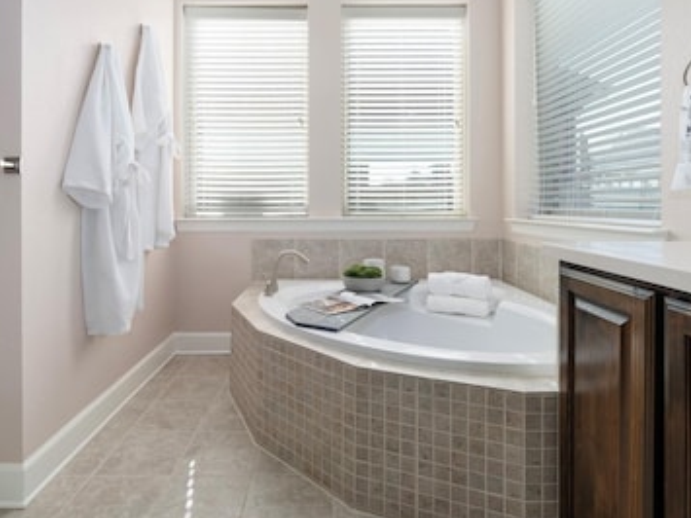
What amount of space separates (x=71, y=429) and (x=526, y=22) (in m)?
2.97

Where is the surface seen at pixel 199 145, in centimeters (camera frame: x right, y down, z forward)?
(-95, -75, 284)

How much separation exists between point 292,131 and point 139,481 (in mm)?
2013

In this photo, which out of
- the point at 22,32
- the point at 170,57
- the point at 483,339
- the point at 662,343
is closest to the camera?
the point at 662,343

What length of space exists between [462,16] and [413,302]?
6.02 ft

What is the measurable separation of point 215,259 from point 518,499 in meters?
2.09

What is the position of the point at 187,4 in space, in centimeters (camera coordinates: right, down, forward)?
(-101, -162, 267)

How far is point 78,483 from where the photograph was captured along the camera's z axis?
1.61 meters

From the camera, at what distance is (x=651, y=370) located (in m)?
0.88

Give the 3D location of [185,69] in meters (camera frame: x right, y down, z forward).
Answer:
(-1.03, -1.23, 2.75)

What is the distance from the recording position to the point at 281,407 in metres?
1.77

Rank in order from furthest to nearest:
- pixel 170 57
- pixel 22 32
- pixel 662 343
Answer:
pixel 170 57
pixel 22 32
pixel 662 343

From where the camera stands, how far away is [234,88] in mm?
2792

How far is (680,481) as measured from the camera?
2.74 feet

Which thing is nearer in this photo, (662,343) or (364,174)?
(662,343)

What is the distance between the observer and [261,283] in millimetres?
2748

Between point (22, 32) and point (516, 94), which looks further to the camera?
point (516, 94)

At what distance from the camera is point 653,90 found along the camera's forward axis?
5.36 ft

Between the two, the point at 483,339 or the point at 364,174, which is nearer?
the point at 483,339

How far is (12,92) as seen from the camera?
1377mm

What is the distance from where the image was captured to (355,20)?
274 centimetres

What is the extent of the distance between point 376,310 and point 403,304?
0.18 metres

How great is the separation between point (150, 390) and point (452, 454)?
63.4 inches
